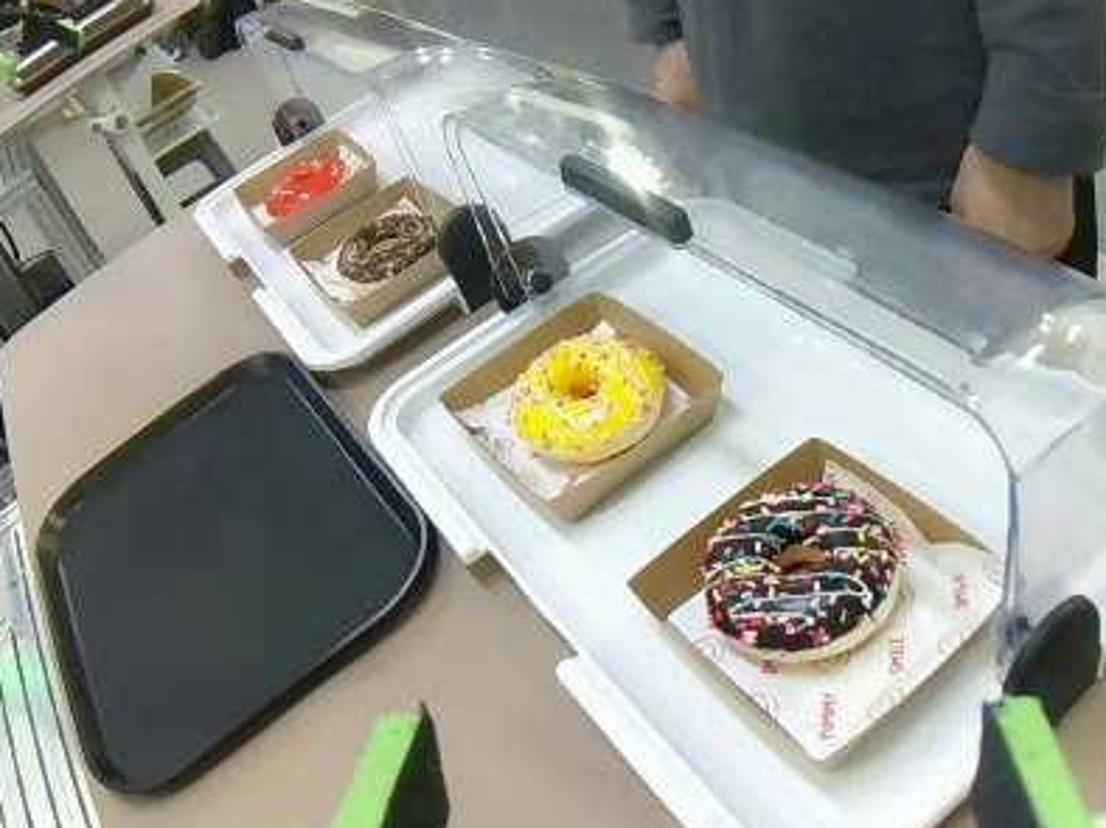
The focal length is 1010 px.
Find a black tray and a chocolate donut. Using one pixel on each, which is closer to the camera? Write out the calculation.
Black tray: pixel (240, 545), depth ≈ 63.6 cm
Chocolate donut: pixel (801, 568), depth ≈ 45.6 cm
Comparison: 45.6 < 63.6
Answer: chocolate donut
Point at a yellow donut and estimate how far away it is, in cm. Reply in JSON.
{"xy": [590, 394], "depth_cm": 60.4}
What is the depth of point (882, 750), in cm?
41.8
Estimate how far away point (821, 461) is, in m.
0.515
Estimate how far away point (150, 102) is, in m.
2.410
